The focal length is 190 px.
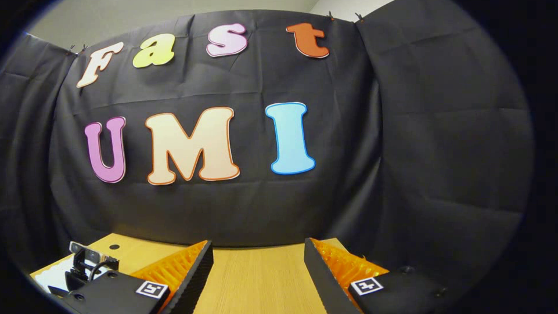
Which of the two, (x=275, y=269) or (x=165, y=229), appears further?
(x=165, y=229)

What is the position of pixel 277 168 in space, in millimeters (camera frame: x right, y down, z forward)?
(-6, 47, 693)

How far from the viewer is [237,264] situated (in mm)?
552

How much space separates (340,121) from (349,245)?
0.676 metres

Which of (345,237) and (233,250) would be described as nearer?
(233,250)

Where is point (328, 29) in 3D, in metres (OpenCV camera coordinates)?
(0.310, -0.817, 0.787)

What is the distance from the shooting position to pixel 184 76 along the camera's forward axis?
25.21 inches

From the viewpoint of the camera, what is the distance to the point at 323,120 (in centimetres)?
74.2

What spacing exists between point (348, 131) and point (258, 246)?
666 millimetres

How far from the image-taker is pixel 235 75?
68.8 centimetres

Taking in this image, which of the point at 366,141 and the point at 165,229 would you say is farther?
the point at 366,141

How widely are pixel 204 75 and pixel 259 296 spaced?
92.4 centimetres

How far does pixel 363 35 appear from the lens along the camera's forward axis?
0.799m

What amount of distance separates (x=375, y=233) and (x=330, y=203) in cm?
39.0

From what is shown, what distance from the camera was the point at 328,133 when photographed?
73.6cm

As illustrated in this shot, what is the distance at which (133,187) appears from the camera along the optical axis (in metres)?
0.567

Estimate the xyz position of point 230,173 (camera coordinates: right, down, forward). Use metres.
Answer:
(-0.177, 0.068, 0.658)

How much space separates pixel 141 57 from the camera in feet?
1.901

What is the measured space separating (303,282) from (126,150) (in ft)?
2.784

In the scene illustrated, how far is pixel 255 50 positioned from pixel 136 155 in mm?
720

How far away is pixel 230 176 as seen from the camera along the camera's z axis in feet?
2.159
